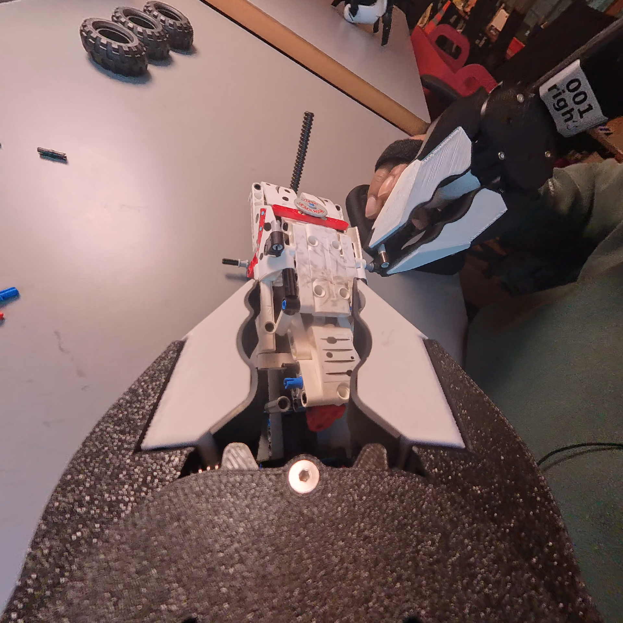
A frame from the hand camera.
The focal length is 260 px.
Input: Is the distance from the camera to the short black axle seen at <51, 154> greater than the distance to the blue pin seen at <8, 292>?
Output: yes
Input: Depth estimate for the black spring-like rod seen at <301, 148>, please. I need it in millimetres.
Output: 176
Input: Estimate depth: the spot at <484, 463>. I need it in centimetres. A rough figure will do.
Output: 6
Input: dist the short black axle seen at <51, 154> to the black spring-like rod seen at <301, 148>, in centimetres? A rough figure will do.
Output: 19
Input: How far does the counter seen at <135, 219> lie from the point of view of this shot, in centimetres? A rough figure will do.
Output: 21
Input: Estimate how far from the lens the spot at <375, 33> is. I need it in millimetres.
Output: 721
